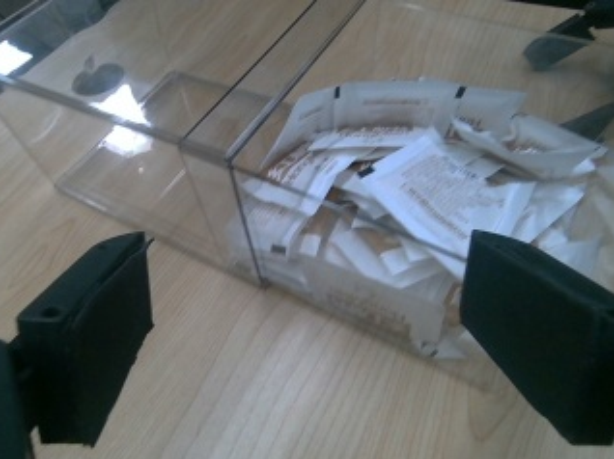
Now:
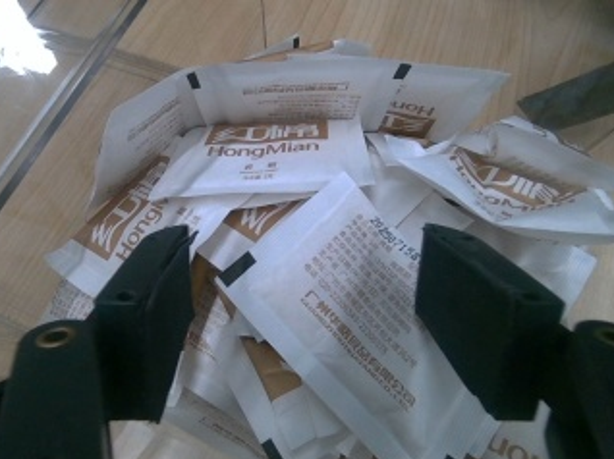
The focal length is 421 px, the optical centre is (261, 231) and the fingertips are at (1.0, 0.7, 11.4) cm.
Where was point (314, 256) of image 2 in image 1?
[407, 170]
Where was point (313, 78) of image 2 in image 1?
[406, 94]
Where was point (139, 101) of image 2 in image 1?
[310, 97]
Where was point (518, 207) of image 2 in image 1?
[532, 159]
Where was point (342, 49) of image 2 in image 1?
[424, 81]
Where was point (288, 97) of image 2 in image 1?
[389, 108]
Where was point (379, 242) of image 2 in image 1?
[446, 167]
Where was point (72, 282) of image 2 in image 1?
[255, 195]
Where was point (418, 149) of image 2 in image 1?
[470, 127]
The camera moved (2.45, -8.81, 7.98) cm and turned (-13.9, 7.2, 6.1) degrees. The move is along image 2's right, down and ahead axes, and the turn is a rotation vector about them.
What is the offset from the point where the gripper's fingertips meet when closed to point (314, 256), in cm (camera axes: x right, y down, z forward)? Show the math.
Same point in image 1: (407, 170)
Lens distortion: small
Without the rotation = (407, 170) rotated by (13.9, -7.2, -6.1) degrees = (345, 51)
Disparity in y = 51 − 256 = -205 px
Pixels from centre = 51 − 231 = -180 px
Depth = (focal length × move down − pixels from centre × move ahead) ÷ disparity = (421 × (-8.81) − (-180) × 7.98) ÷ (-205) = (-3709.01 − (-1436.4)) ÷ (-205) = -2272.61 ÷ (-205) = 11.1 cm
Right of the camera = (x − centre x) × depth ÷ focal length = (314 − 261) × 11.1 ÷ 421 = 1.4 cm
Down from the camera = (y − centre y) × depth ÷ focal length = (256 − 231) × 11.1 ÷ 421 = 0.7 cm
From the fingertips = (right, down, depth) − fingertips = (1.4, 0.7, 11.1) − (1.0, 0.7, 11.4) = (0.4, 0.0, -0.3) cm
Would the fingertips close on that exact spot? yes
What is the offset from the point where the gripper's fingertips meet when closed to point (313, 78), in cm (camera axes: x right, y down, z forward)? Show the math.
Same point in image 1: (406, 94)
Lens distortion: small
Without the rotation = (406, 94) rotated by (13.9, -7.2, -6.1) degrees = (340, -38)
Disparity in y = -38 − 78 = -116 px
Pixels from centre = -38 − 231 = -269 px
Depth = (focal length × move down − pixels from centre × move ahead) ÷ disparity = (421 × (-8.81) − (-269) × 7.98) ÷ (-116) = (-3709.01 − (-2146.62)) ÷ (-116) = -1562.39 ÷ (-116) = 13.5 cm
Right of the camera = (x − centre x) × depth ÷ focal length = (313 − 261) × 13.5 ÷ 421 = 1.7 cm
Down from the camera = (y − centre y) × depth ÷ focal length = (78 − 231) × 13.5 ÷ 421 = -4.9 cm
From the fingertips = (right, down, depth) − fingertips = (1.7, -4.9, 13.5) − (1.0, 0.7, 11.4) = (0.7, -5.6, 2.1) cm
Would the fingertips close on that exact spot? no
